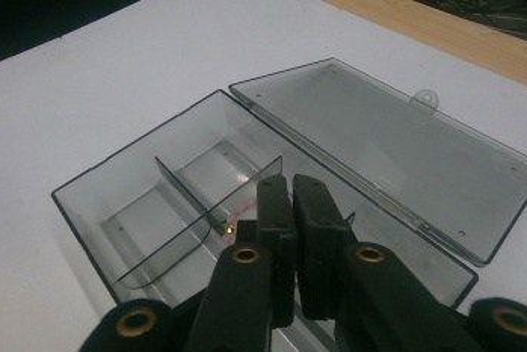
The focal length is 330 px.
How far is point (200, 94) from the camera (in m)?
0.296
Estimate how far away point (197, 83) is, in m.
0.305
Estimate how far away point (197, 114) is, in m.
0.221
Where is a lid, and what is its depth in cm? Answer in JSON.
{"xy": [452, 182], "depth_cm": 21.6}
